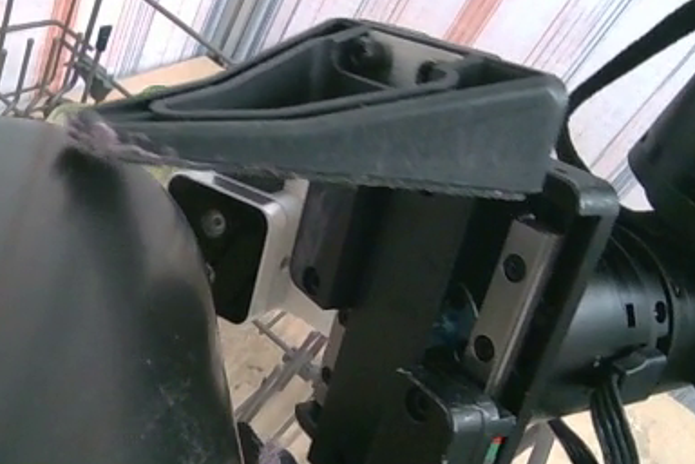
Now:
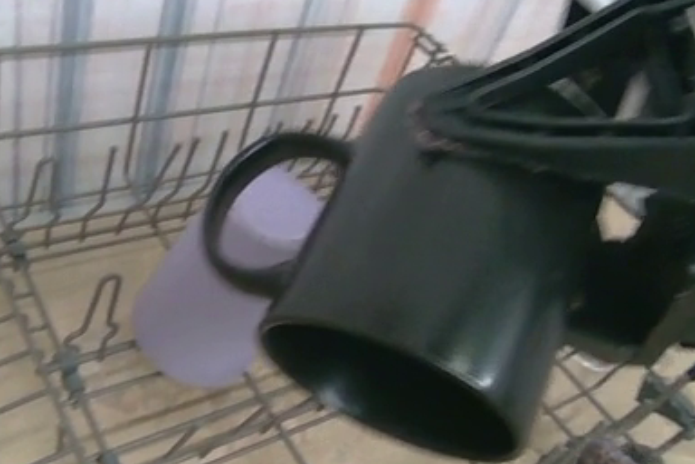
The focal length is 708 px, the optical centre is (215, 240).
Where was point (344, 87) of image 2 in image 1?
[13, 21]
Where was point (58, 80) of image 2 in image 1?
out of view
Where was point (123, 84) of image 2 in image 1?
out of view
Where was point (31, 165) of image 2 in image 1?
out of view
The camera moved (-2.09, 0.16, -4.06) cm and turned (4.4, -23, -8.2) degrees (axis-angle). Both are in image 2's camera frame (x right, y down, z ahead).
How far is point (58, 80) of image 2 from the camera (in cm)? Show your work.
Match in image 1: out of view, so can't triangulate
Depth by eye ≈ 53.3 cm
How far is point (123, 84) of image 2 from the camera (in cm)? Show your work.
Match in image 1: out of view, so can't triangulate
Depth by eye ≈ 56.6 cm
